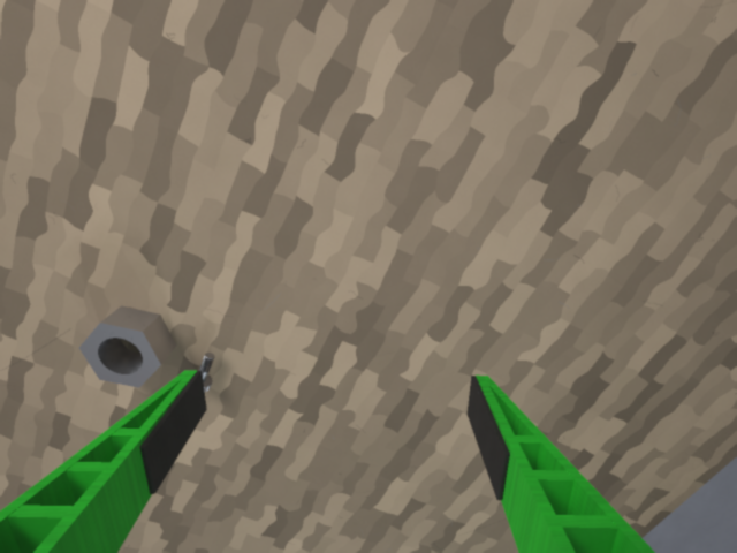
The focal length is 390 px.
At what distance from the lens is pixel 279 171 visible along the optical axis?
202 mm

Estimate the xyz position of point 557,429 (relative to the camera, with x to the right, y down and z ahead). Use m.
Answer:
(0.129, 0.104, 0.268)

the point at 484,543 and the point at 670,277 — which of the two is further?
the point at 484,543

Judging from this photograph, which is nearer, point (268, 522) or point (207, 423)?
point (207, 423)

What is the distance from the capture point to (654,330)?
0.239 meters

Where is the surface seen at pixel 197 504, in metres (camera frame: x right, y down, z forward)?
(-0.127, 0.169, 0.293)

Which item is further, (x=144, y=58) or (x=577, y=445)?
(x=577, y=445)

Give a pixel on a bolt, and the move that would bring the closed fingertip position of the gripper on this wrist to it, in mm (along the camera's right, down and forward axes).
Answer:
(206,370), offset (-87, 18, 108)

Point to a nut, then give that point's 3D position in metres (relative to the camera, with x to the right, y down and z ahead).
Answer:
(119,356), at (-0.147, 0.047, 0.233)

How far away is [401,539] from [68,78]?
0.365m

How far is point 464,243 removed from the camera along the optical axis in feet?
0.713

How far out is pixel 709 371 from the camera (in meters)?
0.251

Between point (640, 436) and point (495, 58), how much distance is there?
26.2cm

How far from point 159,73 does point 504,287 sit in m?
0.208

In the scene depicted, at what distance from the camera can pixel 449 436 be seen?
270 mm

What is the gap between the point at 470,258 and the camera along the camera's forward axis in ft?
0.724

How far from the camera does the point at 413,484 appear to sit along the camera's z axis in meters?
0.287

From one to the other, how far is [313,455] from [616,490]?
224 mm

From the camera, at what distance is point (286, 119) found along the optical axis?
0.192 metres
